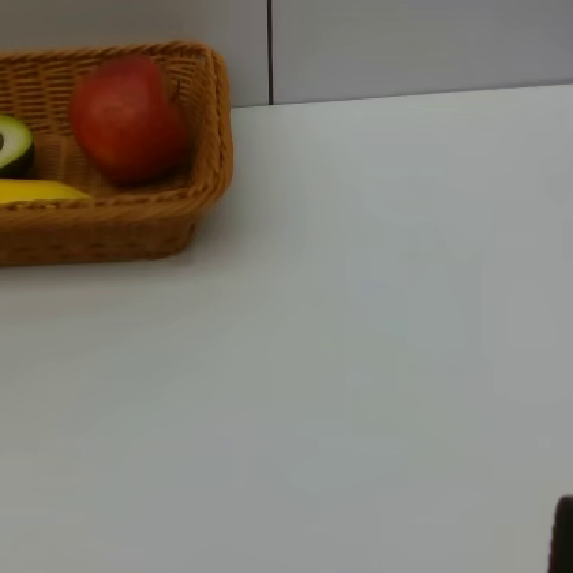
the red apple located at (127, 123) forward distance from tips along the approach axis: 44 centimetres.
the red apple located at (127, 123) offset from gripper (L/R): 7 centimetres left.
